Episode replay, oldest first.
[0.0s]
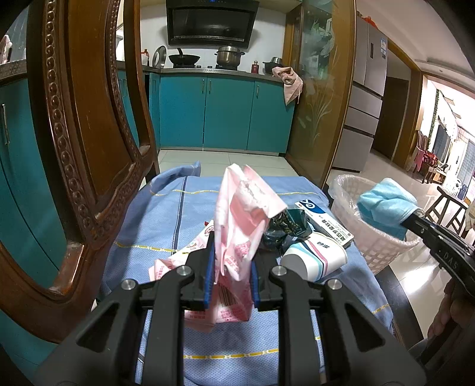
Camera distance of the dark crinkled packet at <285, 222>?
The depth at the dark crinkled packet at <285, 222> is 0.249 metres.
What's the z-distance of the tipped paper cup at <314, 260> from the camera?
The estimated depth of the tipped paper cup at <314, 260> from the camera is 0.202 metres.
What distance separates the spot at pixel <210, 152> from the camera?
From the lens, the spot at pixel <210, 152> is about 1.738 metres away.
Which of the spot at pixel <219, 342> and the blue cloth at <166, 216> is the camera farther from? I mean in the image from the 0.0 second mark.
Between the spot at pixel <219, 342> and the blue cloth at <166, 216>, the greater distance from the camera belongs to the blue cloth at <166, 216>.
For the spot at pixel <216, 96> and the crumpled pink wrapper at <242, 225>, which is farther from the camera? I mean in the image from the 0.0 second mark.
As for the spot at pixel <216, 96> and the crumpled pink wrapper at <242, 225>, the farther away is the spot at pixel <216, 96>.
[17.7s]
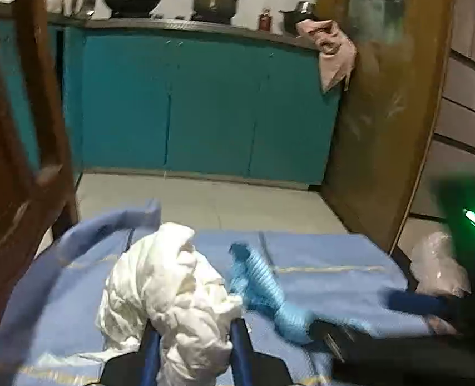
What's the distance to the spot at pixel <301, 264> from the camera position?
The z-distance from the camera to the spot at pixel <301, 264> is 0.395 metres.
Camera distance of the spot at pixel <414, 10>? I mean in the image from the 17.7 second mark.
The camera sees the spot at pixel <414, 10> at a depth of 1.065 metres.
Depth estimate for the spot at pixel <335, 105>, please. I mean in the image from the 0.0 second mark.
The spot at pixel <335, 105> is at a depth of 0.976 metres.
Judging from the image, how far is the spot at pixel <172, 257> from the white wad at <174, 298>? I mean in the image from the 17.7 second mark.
From the spot at pixel <172, 257> to the white wad at <174, 298> it is 0.015 metres.
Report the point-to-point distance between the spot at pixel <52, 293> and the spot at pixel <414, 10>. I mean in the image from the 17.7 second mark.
The segment joining the spot at pixel <52, 293> and the spot at pixel <414, 10> has a length of 1.434 metres.
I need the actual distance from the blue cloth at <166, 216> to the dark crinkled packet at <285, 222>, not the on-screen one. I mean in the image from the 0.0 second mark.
The segment joining the blue cloth at <166, 216> and the dark crinkled packet at <285, 222> has a length of 0.207 metres.
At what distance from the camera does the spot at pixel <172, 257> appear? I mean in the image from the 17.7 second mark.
The z-distance from the camera to the spot at pixel <172, 257> is 0.115 metres.
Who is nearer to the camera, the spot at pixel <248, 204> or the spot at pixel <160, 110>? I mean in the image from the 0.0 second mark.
Depth-wise, of the spot at pixel <248, 204> and the spot at pixel <160, 110>, the nearer is the spot at pixel <248, 204>.
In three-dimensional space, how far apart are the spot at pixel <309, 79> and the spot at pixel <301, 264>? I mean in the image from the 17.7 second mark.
The vector from the spot at pixel <309, 79> to the spot at pixel <301, 264> has a length of 1.417 metres.
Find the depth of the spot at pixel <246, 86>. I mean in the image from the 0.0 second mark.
Along the camera's viewing axis, the spot at pixel <246, 86> is 1.424 metres out.
